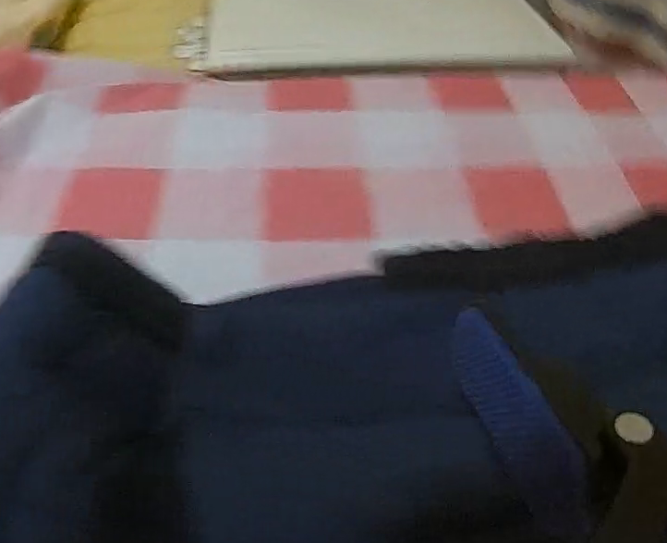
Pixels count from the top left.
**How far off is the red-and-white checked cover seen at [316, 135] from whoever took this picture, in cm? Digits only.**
34.0

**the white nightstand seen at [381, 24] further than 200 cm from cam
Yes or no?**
no

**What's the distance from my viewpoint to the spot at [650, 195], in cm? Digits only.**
32.3

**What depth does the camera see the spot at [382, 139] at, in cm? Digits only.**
34.3

